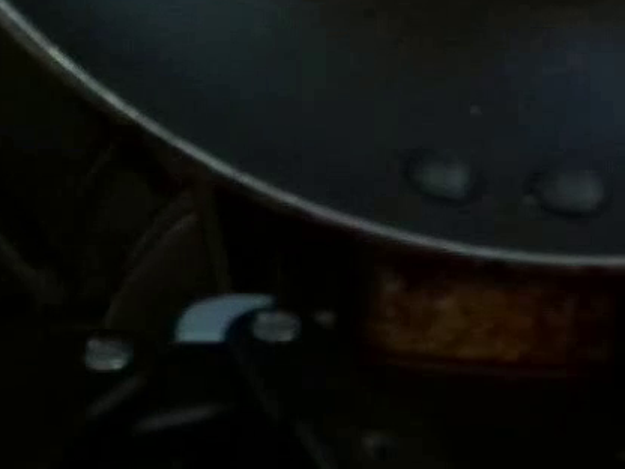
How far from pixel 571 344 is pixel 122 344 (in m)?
0.060

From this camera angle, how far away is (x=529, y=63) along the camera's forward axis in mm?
158

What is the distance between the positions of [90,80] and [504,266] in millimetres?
55

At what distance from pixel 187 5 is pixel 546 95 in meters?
0.052

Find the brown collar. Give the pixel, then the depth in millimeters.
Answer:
(486,319), 144 millimeters

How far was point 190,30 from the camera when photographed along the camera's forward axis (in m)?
0.144

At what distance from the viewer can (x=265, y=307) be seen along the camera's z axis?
130 millimetres

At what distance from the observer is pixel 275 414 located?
10.9 centimetres

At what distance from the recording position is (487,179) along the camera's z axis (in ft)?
0.477

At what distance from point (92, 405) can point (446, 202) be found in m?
0.054

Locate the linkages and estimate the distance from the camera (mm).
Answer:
(278, 328), 126 mm

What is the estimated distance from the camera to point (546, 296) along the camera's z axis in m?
0.143

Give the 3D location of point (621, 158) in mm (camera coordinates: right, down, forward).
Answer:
(41, -10, 149)

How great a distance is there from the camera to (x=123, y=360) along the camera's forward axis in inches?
4.60

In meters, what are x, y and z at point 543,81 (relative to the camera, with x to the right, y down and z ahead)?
(0.032, -0.022, 0.156)

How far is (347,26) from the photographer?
15.5 centimetres
